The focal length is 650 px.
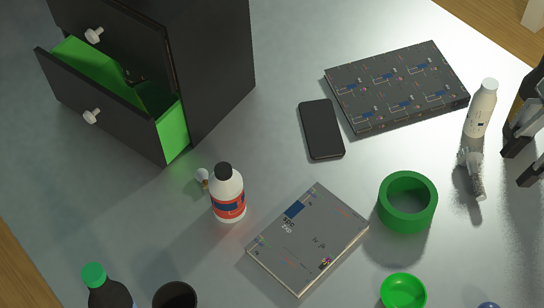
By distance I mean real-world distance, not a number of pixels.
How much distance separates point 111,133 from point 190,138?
15.9cm

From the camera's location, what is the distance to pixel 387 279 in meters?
1.066

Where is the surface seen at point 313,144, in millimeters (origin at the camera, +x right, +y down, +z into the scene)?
(79, -18, 1242)

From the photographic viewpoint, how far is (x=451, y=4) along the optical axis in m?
2.656

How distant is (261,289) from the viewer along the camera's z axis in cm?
108.3

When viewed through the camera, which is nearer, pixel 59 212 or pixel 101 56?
pixel 59 212

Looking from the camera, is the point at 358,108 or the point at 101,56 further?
the point at 101,56

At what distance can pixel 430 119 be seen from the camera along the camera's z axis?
1.278 metres

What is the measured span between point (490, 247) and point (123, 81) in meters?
0.788

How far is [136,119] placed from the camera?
1129 millimetres

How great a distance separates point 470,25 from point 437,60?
4.450 feet

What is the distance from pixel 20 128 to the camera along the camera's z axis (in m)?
1.301

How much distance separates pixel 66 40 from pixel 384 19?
679mm

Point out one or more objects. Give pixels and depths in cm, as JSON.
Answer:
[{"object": "bowl", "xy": [403, 291], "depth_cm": 106.8}, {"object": "bottle", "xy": [481, 108], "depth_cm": 117.8}, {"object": "bolt", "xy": [471, 163], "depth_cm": 117.5}, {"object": "bulb", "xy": [202, 177], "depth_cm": 119.1}]

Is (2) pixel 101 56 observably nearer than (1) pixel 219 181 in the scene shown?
No

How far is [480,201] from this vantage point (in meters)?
1.149

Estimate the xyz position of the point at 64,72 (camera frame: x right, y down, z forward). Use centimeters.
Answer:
(-38.1, -14.9, 119.3)

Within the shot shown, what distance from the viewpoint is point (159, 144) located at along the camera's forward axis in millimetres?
1165
